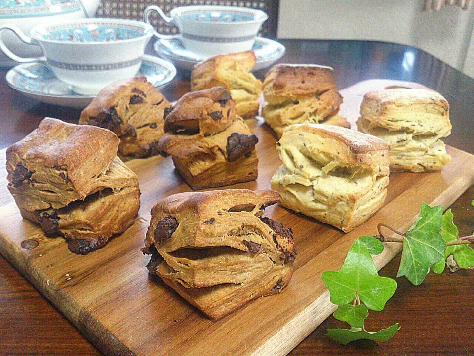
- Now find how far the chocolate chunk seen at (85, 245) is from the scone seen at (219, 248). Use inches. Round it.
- ~3 in.
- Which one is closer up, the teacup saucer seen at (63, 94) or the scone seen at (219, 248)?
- The scone.
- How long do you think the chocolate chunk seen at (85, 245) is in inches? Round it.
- ~1 in.
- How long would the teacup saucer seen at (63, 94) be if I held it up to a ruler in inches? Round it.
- ~5 in.
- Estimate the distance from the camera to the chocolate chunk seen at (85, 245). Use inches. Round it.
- ~17 in.
